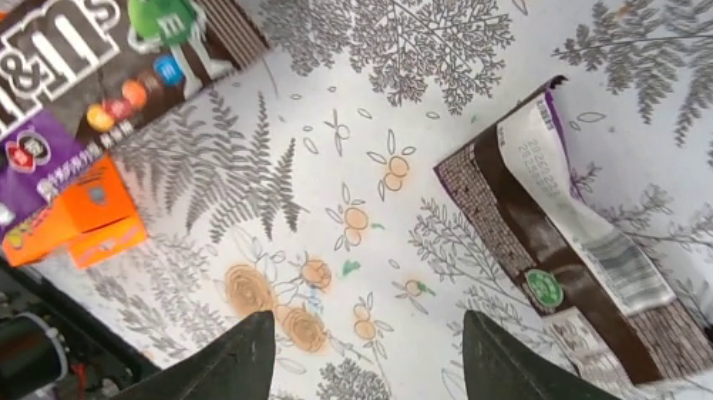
Q1. What lateral direction should the gripper take to approach the purple-brown packet at (135, 26)?
A1. left

Q2. Hey, can you tell whether the gripper is left or right of the brown packet at (594, 288) in this picture?
A2. left

Q3. To get the brown packet at (594, 288) to the purple-brown packet at (135, 26), which way does it have to go in the frame: down or up?
A3. up

